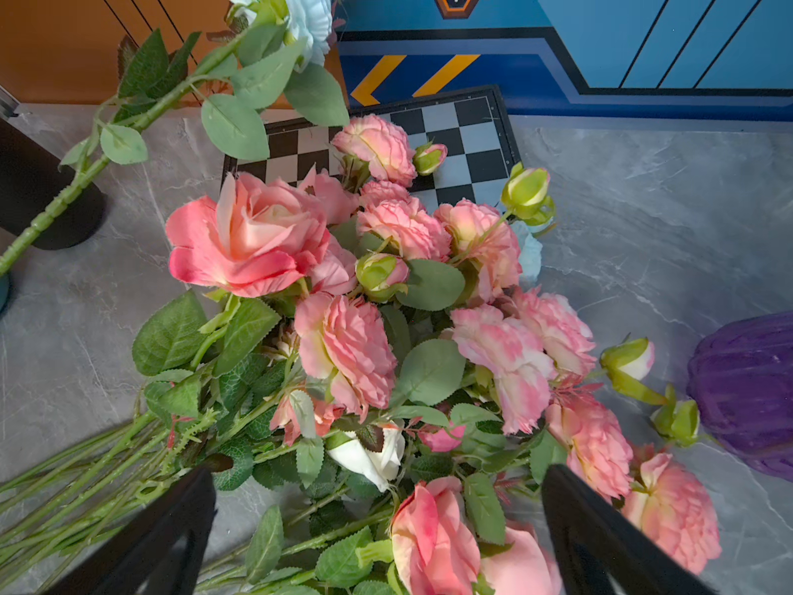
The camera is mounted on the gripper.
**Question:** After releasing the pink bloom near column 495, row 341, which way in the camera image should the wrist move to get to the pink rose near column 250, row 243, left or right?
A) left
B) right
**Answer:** A

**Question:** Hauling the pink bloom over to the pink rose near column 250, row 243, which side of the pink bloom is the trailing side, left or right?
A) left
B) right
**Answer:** B

